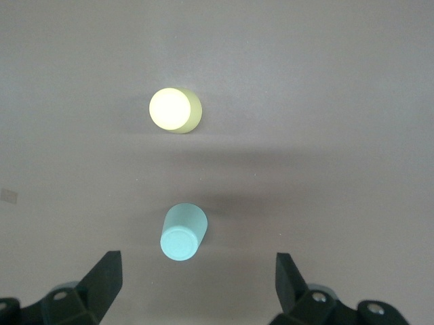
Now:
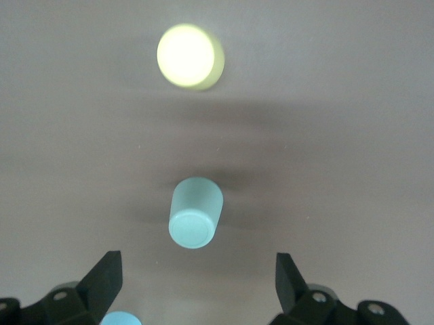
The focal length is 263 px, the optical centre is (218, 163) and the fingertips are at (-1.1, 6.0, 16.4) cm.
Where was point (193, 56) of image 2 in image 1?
[175, 109]
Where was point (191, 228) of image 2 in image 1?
[178, 242]
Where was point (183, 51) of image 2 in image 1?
[168, 106]
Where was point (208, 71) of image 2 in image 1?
[186, 118]
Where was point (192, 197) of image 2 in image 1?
[180, 217]
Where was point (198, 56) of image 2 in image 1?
[178, 108]
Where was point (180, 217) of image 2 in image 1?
[169, 232]
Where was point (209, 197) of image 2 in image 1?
[194, 217]
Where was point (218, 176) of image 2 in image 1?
[202, 202]
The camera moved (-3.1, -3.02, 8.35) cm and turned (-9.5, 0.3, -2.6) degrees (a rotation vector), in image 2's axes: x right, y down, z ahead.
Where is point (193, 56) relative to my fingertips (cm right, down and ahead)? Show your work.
Match in image 1: (175, 109)
Lens distortion: small
Without the rotation = (175, 109) rotated by (9.5, -0.3, 2.6) degrees = (175, 59)
Disparity in x = 175 - 193 = -18 px
Pixels from centre = 175 - 218 = -43 px
Depth = (focal length · move right - pixels from centre · move ahead) / disparity = (263 · (-3.1) - (-43) · 8.35) / (-18) = (-815.3 - (-359.05)) / (-18) = -456.25 / (-18) = 25.3 cm
Right of the camera = (x - centre x) · depth / focal length = (193 - 218) · 25.3 / 263 = -2.4 cm
Down from the camera = (y - centre y) · depth / focal length = (56 - 163) · 25.3 / 263 = -10.3 cm
From the fingertips = (right, down, depth) - fingertips = (-2.4, -10.3, 25.3) - (-1.1, 6.0, 16.4) = (-1.3, -16.3, 8.9) cm
Would closing now pinch that exact spot? no
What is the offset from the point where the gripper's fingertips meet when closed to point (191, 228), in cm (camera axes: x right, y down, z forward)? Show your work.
Match in image 1: (178, 242)
Lens distortion: small
Without the rotation = (178, 242) rotated by (9.5, -0.3, 2.6) degrees = (176, 195)
Disparity in y = 195 - 228 = -33 px
Pixels from centre = 195 - 163 = 32 px
Depth = (focal length · move down - pixels from centre · move ahead) / disparity = (263 · (-3.02) - 32 · 8.35) / (-33) = (-794.26 - 267.2) / (-33) = -1061.46 / (-33) = 32.2 cm
Right of the camera = (x - centre x) · depth / focal length = (191 - 218) · 32.2 / 263 = -3.3 cm
Down from the camera = (y - centre y) · depth / focal length = (228 - 163) · 32.2 / 263 = 8.0 cm
From the fingertips = (right, down, depth) - fingertips = (-3.3, 8.0, 32.2) - (-1.1, 6.0, 16.4) = (-2.2, 2.0, 15.8) cm
Would closing now pinch that exact spot? no
